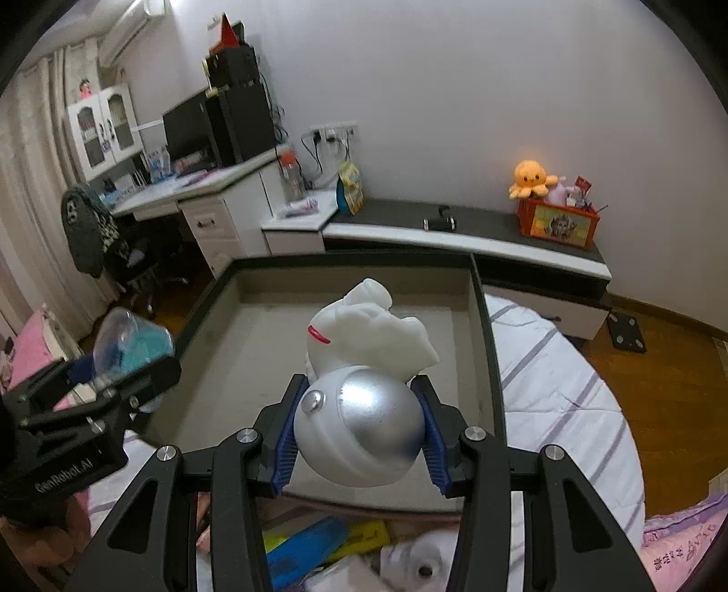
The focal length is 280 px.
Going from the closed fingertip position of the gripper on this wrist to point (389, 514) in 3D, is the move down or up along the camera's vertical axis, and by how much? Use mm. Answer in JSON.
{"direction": "down", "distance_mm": 72}

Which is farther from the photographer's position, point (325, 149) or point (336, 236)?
point (325, 149)

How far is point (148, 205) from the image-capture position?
1.086 meters

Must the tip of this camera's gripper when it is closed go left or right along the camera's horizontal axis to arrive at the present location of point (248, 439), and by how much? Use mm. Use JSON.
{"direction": "left", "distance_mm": 34}

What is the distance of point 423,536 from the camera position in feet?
0.373

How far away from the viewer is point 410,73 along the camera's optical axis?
32.35 inches

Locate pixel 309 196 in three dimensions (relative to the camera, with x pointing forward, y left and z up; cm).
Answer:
(131.6, 24.6, 58.3)

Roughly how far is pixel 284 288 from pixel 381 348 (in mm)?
251

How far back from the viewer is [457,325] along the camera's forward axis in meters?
0.271

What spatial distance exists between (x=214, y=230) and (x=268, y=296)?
0.947 m

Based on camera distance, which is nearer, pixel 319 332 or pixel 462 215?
pixel 319 332

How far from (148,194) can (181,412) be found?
1.744m

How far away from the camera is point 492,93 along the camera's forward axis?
2.508ft

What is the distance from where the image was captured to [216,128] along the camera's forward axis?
908mm

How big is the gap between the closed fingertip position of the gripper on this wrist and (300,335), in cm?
17.2

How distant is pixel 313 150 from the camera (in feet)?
3.946

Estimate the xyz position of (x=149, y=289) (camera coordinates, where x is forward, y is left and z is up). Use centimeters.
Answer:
(160.3, 149.9, 16.5)

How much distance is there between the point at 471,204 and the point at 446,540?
129.8 cm

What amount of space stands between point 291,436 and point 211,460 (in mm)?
28

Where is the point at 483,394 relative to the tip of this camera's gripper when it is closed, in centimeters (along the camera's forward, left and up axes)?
(6.1, -9.3, -2.5)

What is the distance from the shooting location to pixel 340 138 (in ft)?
3.684

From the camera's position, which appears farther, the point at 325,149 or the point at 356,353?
the point at 325,149

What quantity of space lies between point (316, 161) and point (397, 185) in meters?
0.422

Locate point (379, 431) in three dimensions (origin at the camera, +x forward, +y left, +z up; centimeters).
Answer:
(7.9, -0.6, -3.6)

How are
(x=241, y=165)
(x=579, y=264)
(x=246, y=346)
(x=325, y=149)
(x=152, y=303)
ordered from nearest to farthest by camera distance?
(x=246, y=346)
(x=579, y=264)
(x=241, y=165)
(x=325, y=149)
(x=152, y=303)

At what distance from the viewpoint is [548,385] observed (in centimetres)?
20.4

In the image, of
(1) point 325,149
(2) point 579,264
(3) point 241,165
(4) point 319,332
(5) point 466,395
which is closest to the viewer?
(4) point 319,332
